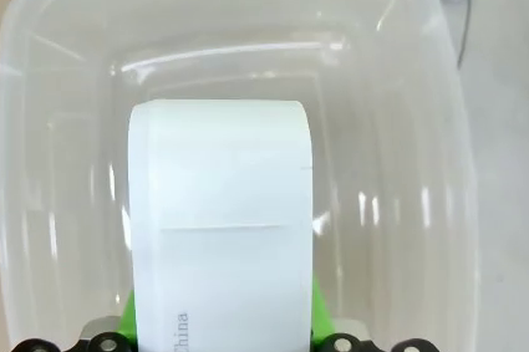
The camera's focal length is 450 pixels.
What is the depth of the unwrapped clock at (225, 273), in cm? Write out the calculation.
Physical size ≈ 4.3 cm
Opposite edges: (132, 273), (313, 273)
Apparent size = 313 − 132 = 181 px
Depth = focal length × physical size ÷ apparent size = 450 × 4.3 ÷ 181 = 10.7 cm
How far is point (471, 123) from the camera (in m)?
1.040
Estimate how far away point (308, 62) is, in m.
0.278
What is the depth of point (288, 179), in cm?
10.2
